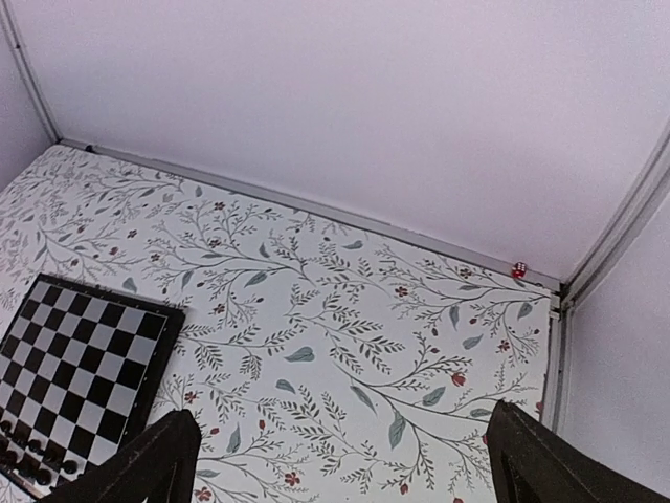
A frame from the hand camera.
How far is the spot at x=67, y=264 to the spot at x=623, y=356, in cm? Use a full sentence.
The distance of the spot at x=67, y=264 from the spot at x=623, y=356 is about 74.7 cm.
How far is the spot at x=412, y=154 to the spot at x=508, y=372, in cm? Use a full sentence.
The distance of the spot at x=412, y=154 from the spot at x=508, y=372 is about 28.2 cm.
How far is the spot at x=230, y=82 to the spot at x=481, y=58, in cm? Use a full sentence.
The distance of the spot at x=230, y=82 from the spot at x=481, y=58 is about 32.3 cm.
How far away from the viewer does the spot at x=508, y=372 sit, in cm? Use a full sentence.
The spot at x=508, y=372 lies at roughly 35.7 cm from the camera.
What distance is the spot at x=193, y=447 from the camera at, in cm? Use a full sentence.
The camera depth at the spot at x=193, y=447 is 9.5 cm.
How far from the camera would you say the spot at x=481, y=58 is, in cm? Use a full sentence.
The spot at x=481, y=58 is at a depth of 30.3 cm.
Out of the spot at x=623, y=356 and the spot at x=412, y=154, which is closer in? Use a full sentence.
For the spot at x=623, y=356 versus the spot at x=412, y=154, closer to the camera is the spot at x=623, y=356.
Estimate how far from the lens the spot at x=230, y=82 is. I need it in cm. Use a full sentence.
The camera's distance to the spot at x=230, y=82 comes out to 44.0 cm.
